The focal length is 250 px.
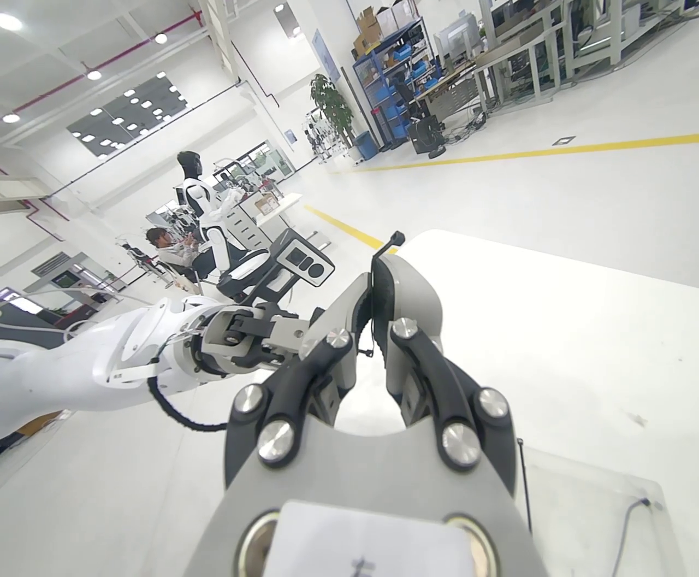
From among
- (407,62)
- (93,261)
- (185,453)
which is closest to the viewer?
(185,453)

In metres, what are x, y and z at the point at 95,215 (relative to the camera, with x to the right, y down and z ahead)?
(-5.369, -1.073, 4.736)

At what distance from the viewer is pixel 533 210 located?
1.610 meters

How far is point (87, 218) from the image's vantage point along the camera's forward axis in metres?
4.672

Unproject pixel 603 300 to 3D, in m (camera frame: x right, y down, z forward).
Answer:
(0.314, 0.042, 0.329)

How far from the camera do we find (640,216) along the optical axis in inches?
46.86

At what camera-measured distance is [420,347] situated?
0.082 meters

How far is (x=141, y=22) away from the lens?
4278mm

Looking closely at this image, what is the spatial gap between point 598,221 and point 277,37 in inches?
270.70

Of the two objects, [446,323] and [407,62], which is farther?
[407,62]

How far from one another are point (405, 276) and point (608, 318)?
355mm

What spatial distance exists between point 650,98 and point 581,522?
9.793 feet

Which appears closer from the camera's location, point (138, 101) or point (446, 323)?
point (446, 323)

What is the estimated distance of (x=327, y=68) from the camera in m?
4.420

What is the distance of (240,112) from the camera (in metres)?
5.608

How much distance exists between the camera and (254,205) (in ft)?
9.894

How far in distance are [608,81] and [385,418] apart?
375.5 centimetres

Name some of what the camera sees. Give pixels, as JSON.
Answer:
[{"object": "zip tie", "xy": [395, 239]}]
